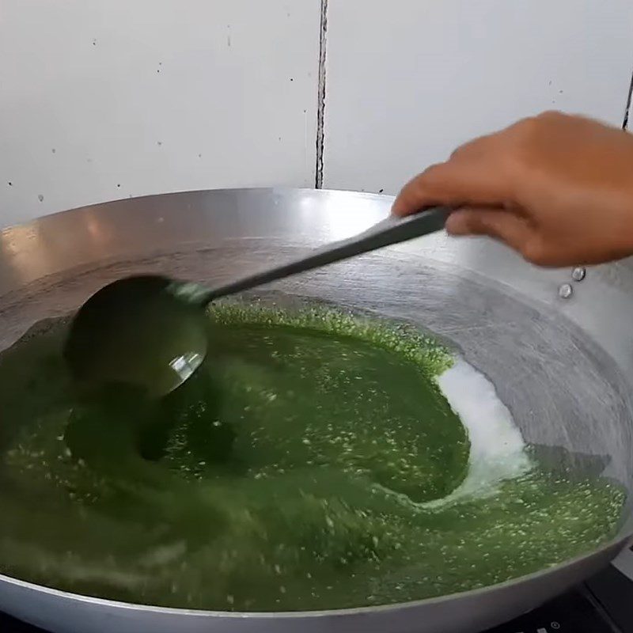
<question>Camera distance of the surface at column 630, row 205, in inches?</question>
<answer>That's 26.7in.</answer>
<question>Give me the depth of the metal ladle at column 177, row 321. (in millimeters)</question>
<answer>It's 870mm away.</answer>
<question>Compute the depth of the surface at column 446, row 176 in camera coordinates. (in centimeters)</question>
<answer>Depth: 72.5cm.</answer>
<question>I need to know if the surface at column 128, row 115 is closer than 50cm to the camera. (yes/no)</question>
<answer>No</answer>
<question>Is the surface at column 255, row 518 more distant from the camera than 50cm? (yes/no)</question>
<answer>Yes</answer>
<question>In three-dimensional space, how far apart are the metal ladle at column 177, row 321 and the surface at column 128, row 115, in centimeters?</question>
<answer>Roughly 20.8cm.</answer>
